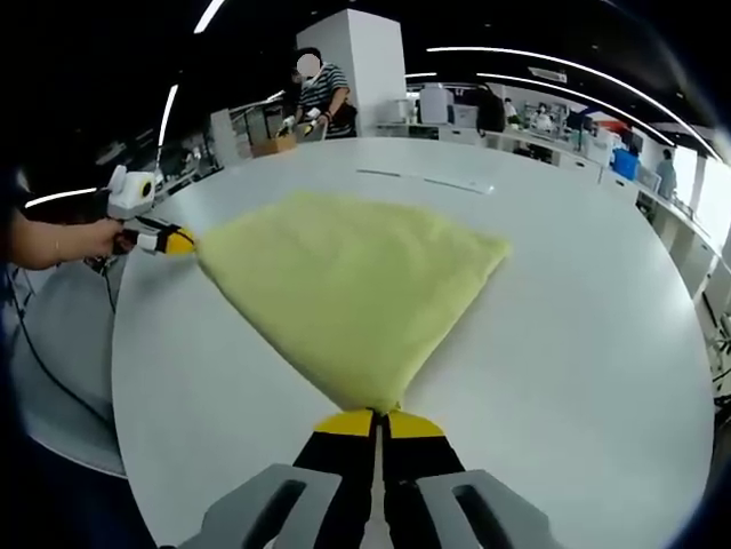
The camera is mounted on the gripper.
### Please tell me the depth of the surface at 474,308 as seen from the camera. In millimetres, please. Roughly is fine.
161

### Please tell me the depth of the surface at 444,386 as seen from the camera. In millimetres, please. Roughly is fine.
123

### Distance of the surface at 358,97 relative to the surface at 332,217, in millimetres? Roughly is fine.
2777

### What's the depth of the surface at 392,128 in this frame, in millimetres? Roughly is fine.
2474

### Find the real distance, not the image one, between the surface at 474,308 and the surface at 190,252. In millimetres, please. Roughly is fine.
361

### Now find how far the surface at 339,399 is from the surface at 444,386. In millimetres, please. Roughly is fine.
58

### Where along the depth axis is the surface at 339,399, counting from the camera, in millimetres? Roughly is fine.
122

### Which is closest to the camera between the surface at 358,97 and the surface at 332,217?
surface at 332,217

